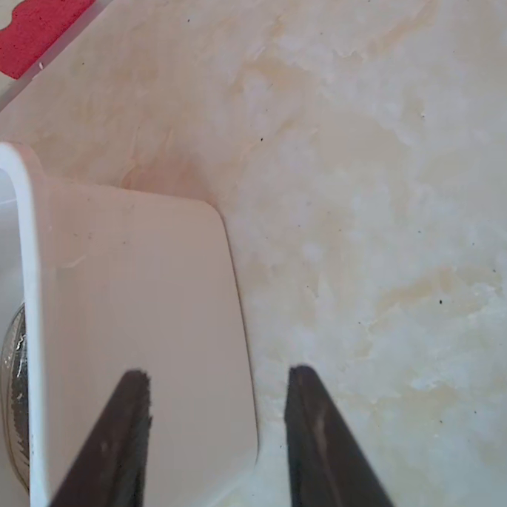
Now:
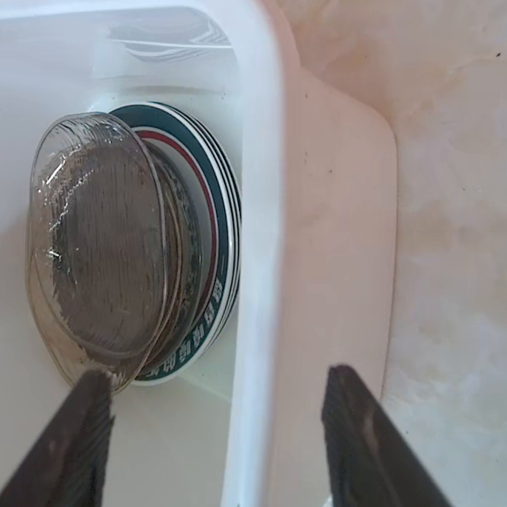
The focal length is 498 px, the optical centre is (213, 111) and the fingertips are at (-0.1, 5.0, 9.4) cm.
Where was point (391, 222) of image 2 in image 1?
[230, 278]
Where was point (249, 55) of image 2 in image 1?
[21, 186]
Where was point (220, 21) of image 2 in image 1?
[8, 170]
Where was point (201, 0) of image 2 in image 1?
out of view
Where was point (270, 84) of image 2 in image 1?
[28, 199]
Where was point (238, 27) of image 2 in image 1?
[14, 170]
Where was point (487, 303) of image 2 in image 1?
[298, 315]
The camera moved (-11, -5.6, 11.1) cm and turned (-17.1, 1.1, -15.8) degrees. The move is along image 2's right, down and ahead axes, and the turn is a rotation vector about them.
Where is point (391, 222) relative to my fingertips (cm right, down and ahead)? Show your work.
Same point in image 1: (230, 278)
Lens distortion: small
Corrected for the turn = (230, 278) rotated by (17.1, -1.1, 15.8) degrees = (196, 122)
Shift in x = 196 - 391 = -195 px
Pixels from centre = 196 - 213 = -17 px
Depth = (focal length * move right - pixels from centre * move ahead) / shift = (498 * (-11) - (-17) * 11.1) / (-195) = (-5478 - (-188.7)) / (-195) = -5289.3 / (-195) = 27.1 cm
Right of the camera: about 9.7 cm
Down from the camera: about 5.7 cm
From the fingertips = (right, down, depth) - fingertips = (9.7, 5.7, 27.1) - (-0.1, 5.0, 9.4) = (9.8, 0.7, 17.7) cm
Would the fingertips close on that exact spot? no
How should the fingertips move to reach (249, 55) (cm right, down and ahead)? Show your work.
Same point in image 1: (21, 186)
Lens distortion: small
Corrected for the turn = (21, 186) rotated by (17.1, -1.1, 15.8) degrees = (14, -20)
Shift in x = 14 - 249 = -235 px
Pixels from centre = 14 - 213 = -199 px
Depth = (focal length * move right - pixels from centre * move ahead) / shift = (498 * (-11) - (-199) * 11.1) / (-235) = (-5478 - (-2208.9)) / (-235) = -3269.1 / (-235) = 13.9 cm
Right of the camera = (x - centre x) * depth / focal length = (249 - 213) * 13.9 / 498 = 1.0 cm
Down from the camera = (y - centre y) * depth / focal length = (55 - 111) * 13.9 / 498 = -1.6 cm
From the fingertips = (right, down, depth) - fingertips = (1.0, -1.6, 13.9) - (-0.1, 5.0, 9.4) = (1.1, -6.6, 4.5) cm
Would the fingertips close on that exact spot? no
